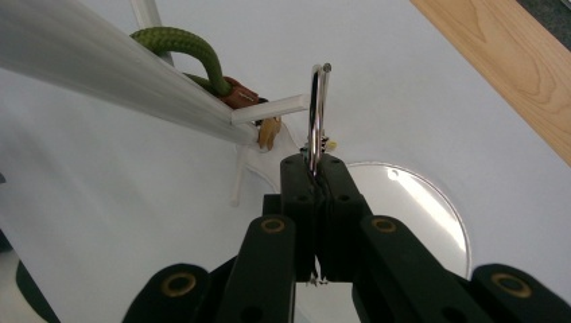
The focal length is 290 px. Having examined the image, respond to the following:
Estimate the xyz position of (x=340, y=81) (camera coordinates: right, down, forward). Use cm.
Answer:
(5.4, -7.8, 28.6)

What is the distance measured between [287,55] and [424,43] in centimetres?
13.1

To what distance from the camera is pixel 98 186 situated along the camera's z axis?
32.3 cm

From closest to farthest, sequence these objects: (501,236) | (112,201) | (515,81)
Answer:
1. (501,236)
2. (515,81)
3. (112,201)

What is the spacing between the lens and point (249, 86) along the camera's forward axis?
299 mm

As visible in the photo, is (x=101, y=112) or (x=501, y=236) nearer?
(x=501, y=236)

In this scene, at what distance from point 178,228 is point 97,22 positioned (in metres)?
0.272

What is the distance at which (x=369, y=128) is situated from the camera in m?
0.280

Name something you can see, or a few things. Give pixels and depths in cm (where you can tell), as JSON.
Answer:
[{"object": "short white peg", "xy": [270, 108], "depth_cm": 13.6}, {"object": "thin metal ring", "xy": [317, 112]}]

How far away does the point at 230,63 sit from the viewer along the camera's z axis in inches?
11.94

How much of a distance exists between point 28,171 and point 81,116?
0.092 m

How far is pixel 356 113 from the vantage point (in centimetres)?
28.3

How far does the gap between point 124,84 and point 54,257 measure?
357 mm

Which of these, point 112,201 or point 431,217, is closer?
point 431,217

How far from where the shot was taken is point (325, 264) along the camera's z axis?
84mm

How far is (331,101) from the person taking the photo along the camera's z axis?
0.287 m

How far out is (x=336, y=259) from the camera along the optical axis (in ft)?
0.269

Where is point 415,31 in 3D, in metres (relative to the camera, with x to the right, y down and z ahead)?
(0.124, -0.123, 0.277)
